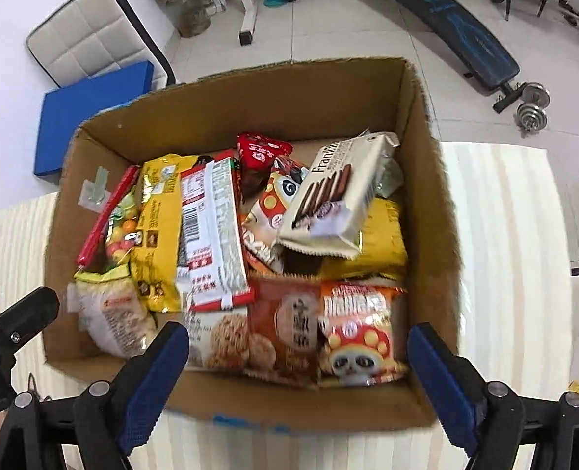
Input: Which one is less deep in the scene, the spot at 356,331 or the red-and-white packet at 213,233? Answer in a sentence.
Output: The spot at 356,331 is nearer the lens.
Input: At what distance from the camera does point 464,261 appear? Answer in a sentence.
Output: Point 464,261 sits about 0.254 meters away.
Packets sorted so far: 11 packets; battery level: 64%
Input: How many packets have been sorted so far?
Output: 11 packets
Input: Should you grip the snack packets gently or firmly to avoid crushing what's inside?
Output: Gently
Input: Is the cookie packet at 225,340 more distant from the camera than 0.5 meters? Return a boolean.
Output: false
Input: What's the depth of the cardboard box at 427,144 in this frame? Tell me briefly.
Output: Roughly 0.179 meters from the viewpoint.
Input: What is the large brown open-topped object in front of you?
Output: A cardboard box
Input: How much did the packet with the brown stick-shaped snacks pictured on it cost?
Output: Can't tell from the photo
